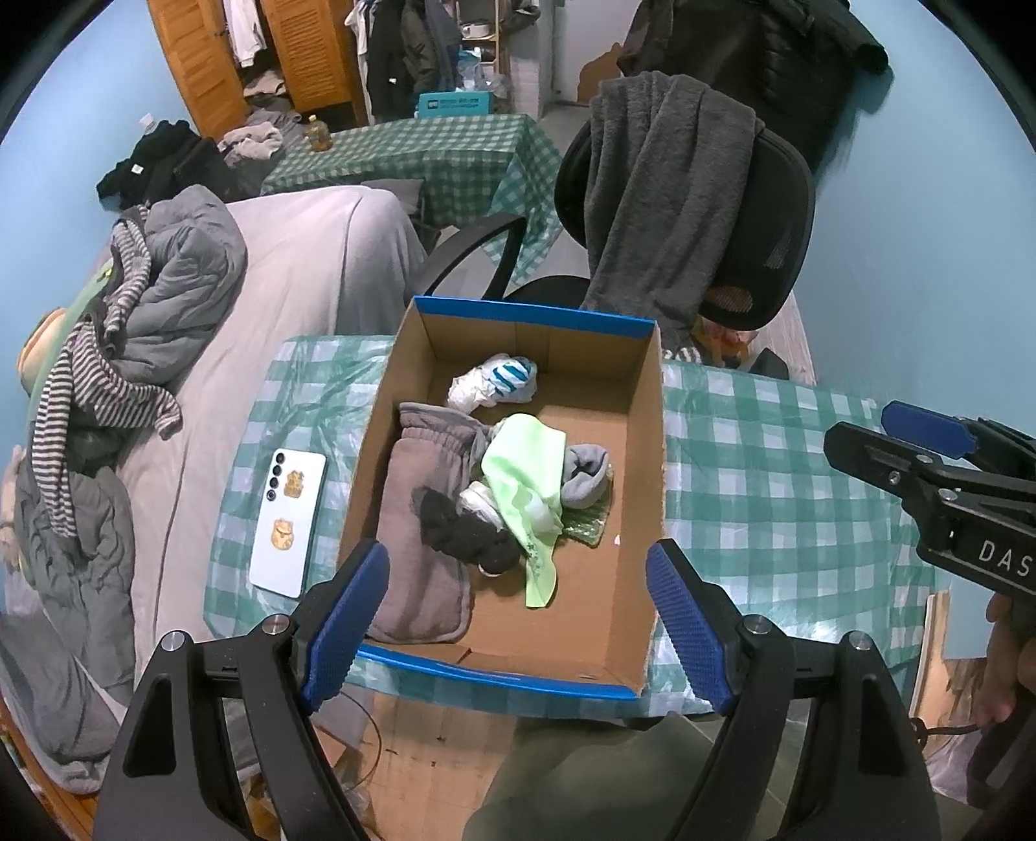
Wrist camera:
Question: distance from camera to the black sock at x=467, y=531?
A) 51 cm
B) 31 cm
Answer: B

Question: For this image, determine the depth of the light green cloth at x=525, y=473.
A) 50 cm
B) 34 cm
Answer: B

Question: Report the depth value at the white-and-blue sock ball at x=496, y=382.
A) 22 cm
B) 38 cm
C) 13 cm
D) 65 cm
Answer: B

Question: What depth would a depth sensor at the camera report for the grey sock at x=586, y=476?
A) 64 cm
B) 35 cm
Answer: B

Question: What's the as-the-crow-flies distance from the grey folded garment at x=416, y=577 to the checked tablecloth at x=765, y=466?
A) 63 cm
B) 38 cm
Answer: B

